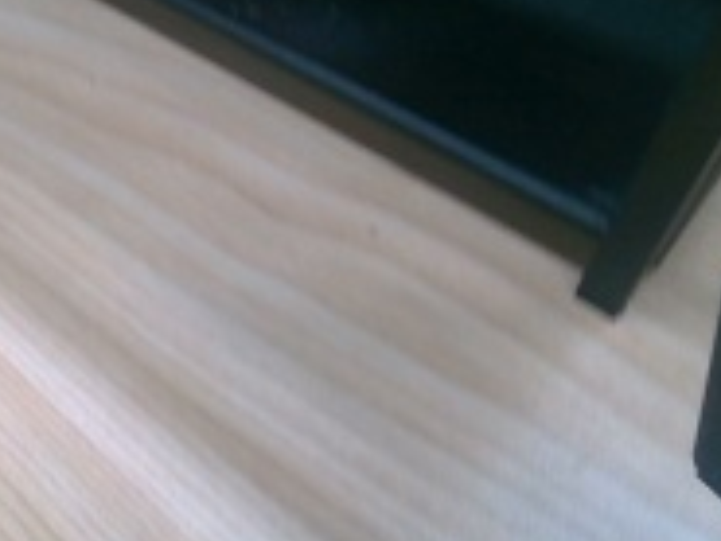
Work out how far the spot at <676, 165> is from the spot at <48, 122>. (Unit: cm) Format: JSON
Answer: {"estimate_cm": 14.9}
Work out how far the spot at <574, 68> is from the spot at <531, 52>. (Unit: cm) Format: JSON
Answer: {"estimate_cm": 1.1}
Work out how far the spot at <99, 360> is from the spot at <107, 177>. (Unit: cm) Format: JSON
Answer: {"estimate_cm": 5.3}
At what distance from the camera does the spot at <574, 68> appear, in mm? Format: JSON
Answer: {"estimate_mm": 221}
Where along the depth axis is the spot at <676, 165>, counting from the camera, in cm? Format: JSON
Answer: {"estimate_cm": 16.0}
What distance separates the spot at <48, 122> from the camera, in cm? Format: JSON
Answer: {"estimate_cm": 21.4}
